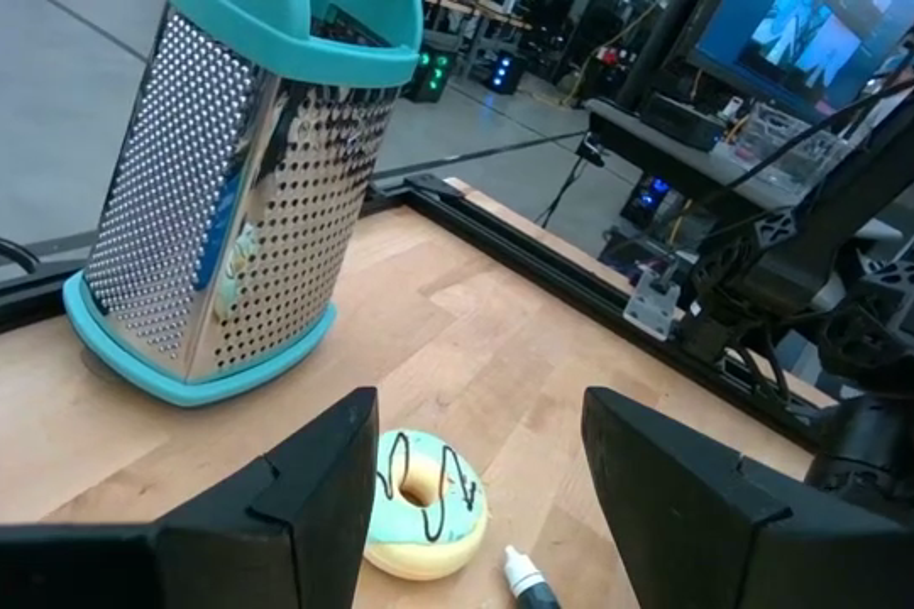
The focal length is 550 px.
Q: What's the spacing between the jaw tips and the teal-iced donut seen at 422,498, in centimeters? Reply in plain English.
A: Straight-line range from the fingertips to the teal-iced donut seen at 422,498: 19.7 centimeters.
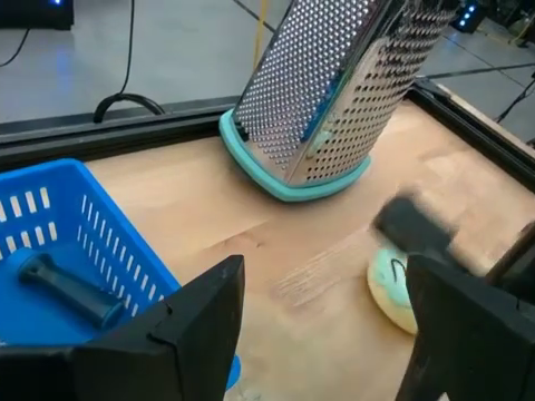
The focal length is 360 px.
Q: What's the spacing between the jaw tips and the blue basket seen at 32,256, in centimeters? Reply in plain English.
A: Straight-line range from the fingertips to the blue basket seen at 32,256: 17.8 centimeters.
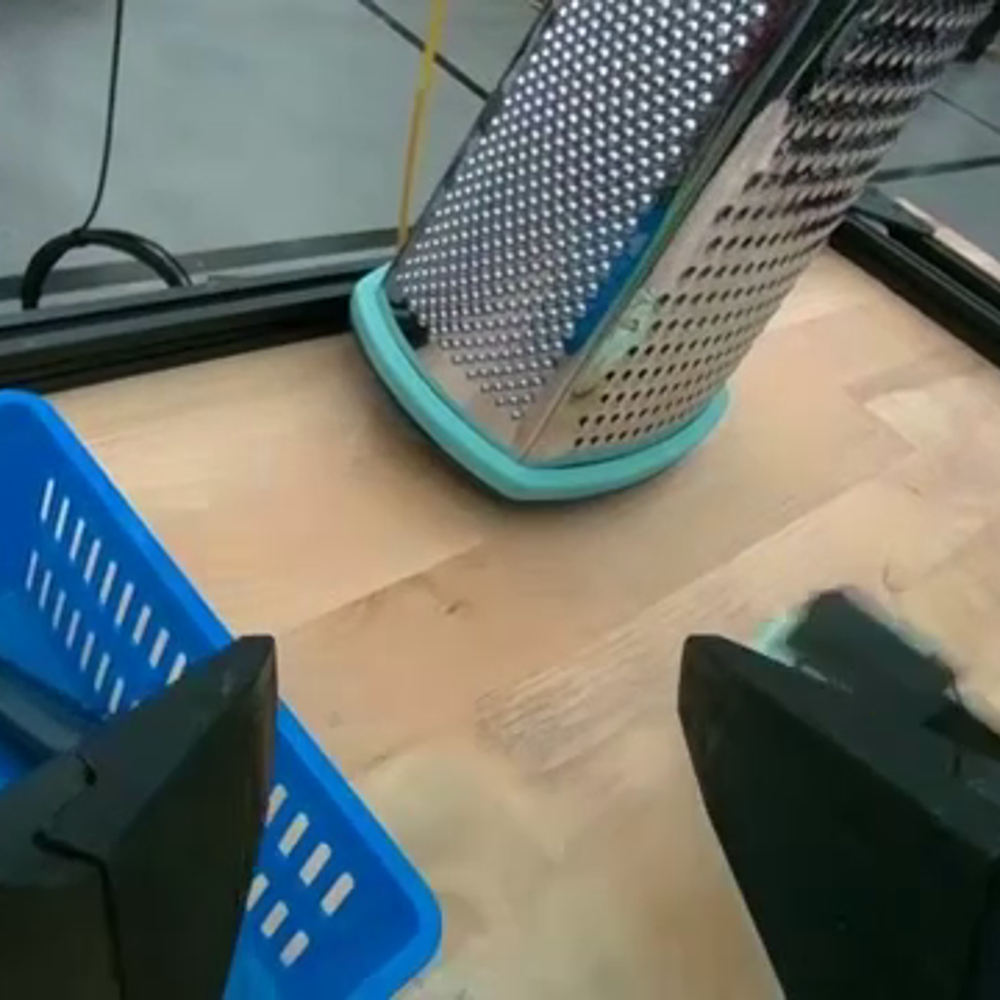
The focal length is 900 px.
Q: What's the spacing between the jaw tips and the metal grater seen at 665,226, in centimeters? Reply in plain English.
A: Straight-line range from the fingertips to the metal grater seen at 665,226: 17.6 centimeters.
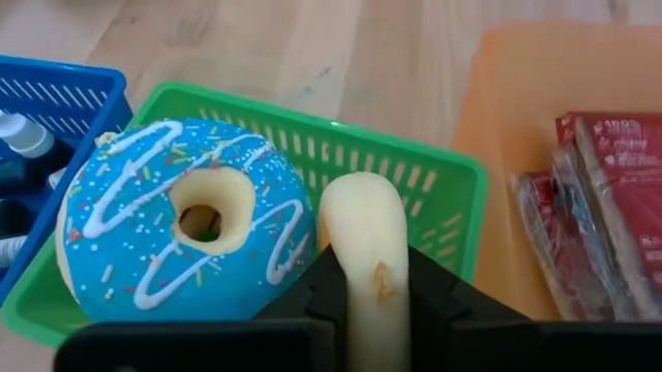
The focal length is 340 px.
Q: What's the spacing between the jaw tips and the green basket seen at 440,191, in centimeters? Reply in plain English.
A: Straight-line range from the fingertips to the green basket seen at 440,191: 5.6 centimeters.
